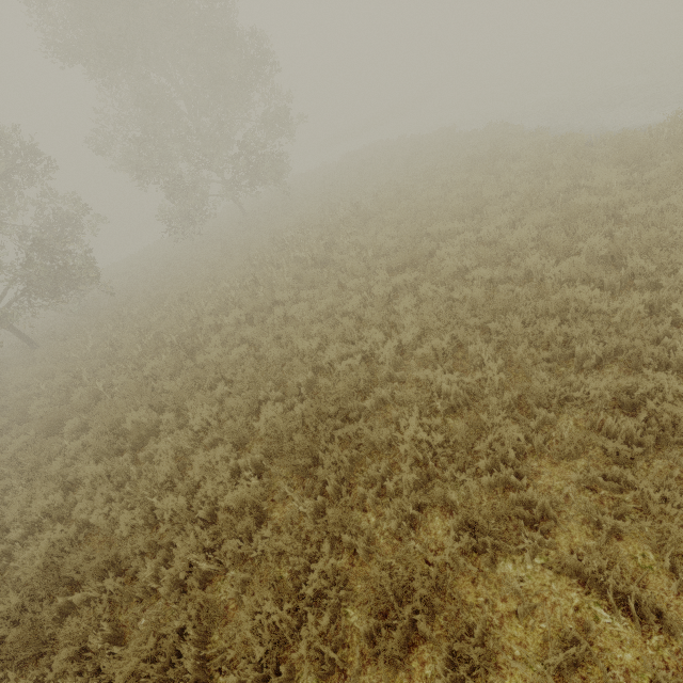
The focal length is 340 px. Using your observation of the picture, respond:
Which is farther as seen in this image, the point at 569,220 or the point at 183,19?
the point at 183,19

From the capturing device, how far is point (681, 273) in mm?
5008

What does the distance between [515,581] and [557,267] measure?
5176mm

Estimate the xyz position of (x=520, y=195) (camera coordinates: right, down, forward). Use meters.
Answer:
(5.06, -4.13, 9.67)

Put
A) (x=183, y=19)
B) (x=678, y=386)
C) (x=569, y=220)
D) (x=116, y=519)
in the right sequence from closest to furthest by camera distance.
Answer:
1. (x=678, y=386)
2. (x=116, y=519)
3. (x=569, y=220)
4. (x=183, y=19)

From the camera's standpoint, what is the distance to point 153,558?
5.12 meters

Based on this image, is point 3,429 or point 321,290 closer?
point 321,290

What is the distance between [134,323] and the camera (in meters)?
13.0

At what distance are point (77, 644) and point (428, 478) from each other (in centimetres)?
476

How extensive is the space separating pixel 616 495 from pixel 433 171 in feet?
47.9

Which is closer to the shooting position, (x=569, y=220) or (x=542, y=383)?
(x=542, y=383)

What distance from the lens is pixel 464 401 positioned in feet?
16.6

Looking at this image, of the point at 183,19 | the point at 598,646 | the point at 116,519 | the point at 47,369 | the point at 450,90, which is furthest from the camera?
the point at 450,90

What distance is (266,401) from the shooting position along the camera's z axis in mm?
6875

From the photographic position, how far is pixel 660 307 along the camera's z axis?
197 inches

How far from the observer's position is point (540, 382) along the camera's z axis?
189 inches

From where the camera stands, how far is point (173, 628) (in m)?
3.95

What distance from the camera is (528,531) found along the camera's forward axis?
3.37 meters

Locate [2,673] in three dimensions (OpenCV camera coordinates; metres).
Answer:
(-4.09, 4.01, 4.12)

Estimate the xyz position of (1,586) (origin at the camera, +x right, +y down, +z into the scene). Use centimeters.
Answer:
(-540, 389, 542)
